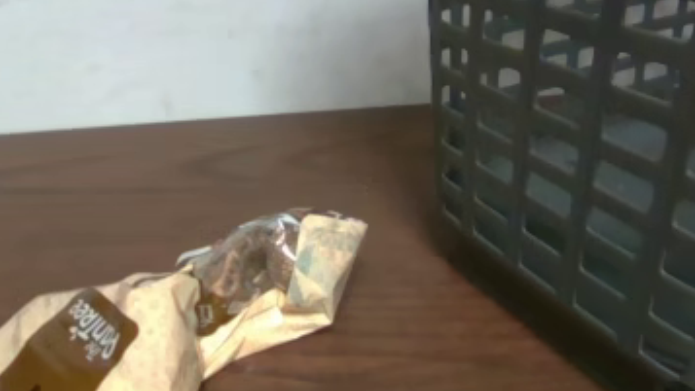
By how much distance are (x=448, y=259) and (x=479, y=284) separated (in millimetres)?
29

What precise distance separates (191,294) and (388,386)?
109mm

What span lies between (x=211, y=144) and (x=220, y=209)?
111mm

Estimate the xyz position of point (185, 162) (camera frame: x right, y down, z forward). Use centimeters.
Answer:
(-13.8, -2.8, 52.7)

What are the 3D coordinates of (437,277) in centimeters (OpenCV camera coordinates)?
(5.4, 5.1, 40.2)

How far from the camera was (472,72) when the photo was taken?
1.056 ft

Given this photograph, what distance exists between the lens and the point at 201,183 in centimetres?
49.7

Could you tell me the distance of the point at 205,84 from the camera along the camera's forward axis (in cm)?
58.8

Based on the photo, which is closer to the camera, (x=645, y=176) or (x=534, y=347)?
(x=645, y=176)

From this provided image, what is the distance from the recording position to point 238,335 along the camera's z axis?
331mm

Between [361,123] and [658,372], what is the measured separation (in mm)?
363

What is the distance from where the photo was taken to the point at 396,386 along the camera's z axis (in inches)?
12.71

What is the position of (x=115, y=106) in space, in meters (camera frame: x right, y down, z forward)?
(-0.221, -0.086, 0.582)

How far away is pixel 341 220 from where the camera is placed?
344 millimetres

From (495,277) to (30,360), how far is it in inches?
10.67

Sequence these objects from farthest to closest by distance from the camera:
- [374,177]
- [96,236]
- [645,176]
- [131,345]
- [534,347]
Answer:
1. [374,177]
2. [96,236]
3. [534,347]
4. [131,345]
5. [645,176]

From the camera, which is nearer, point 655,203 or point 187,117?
point 655,203

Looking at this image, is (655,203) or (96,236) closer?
(655,203)

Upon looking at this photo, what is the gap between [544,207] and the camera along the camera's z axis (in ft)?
1.050

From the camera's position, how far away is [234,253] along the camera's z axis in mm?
346

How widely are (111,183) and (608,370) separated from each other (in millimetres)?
371

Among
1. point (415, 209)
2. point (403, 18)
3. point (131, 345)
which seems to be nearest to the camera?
point (131, 345)

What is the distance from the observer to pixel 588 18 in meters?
0.250
